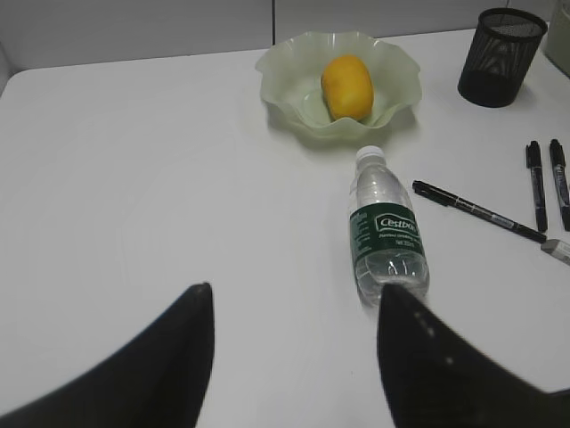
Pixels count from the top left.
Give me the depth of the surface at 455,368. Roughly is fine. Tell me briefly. The depth of the surface at 455,368 is 8 centimeters.
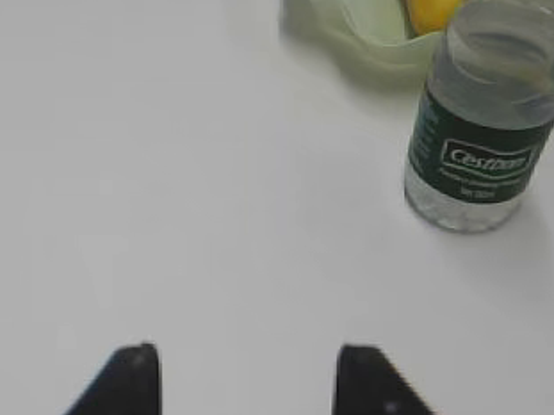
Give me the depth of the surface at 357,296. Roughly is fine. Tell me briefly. The depth of the surface at 357,296 is 43 centimeters.
